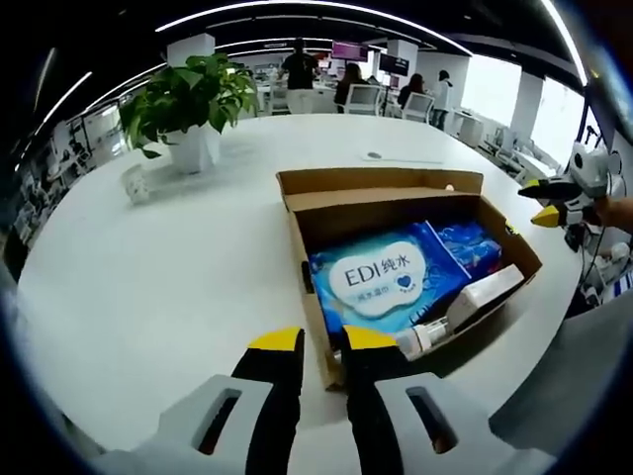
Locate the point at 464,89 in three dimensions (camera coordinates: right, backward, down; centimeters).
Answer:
(366.8, -348.9, -380.3)

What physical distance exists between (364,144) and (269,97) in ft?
8.849

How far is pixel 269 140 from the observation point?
606 millimetres

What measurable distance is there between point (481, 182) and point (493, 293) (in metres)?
0.192

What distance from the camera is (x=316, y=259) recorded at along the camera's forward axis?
228 millimetres

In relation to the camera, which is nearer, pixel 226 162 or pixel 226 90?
pixel 226 90

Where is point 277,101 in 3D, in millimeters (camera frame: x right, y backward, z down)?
(-658, -2494, -1915)

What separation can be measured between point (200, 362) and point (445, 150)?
924 millimetres

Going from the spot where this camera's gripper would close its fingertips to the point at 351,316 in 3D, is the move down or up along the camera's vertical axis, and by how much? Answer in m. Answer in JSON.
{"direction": "down", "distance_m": 0.027}

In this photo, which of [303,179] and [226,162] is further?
[226,162]

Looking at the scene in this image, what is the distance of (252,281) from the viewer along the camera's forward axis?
24.2cm

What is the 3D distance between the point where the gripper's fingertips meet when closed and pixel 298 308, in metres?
0.105

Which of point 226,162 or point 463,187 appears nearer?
point 463,187

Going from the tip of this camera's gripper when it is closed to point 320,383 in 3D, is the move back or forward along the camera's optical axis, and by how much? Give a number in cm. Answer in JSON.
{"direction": "forward", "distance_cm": 3.9}

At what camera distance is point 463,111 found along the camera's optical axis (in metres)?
3.549

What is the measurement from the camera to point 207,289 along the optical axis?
0.748 ft

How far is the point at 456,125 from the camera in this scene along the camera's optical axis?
3488mm

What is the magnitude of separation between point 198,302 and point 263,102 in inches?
128.72

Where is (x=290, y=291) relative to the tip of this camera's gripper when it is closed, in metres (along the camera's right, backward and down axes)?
(-0.036, -0.112, 0.014)

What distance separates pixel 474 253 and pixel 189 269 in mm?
371

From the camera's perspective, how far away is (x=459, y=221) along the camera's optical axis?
27.3cm

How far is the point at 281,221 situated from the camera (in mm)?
324

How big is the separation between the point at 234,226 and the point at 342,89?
102.08 inches

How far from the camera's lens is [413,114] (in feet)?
8.434

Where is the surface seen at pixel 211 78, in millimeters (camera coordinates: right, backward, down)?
(-234, -296, -327)

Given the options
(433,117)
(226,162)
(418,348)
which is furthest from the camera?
(433,117)

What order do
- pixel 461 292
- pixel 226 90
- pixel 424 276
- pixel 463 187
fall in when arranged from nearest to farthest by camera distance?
pixel 461 292 < pixel 424 276 < pixel 463 187 < pixel 226 90
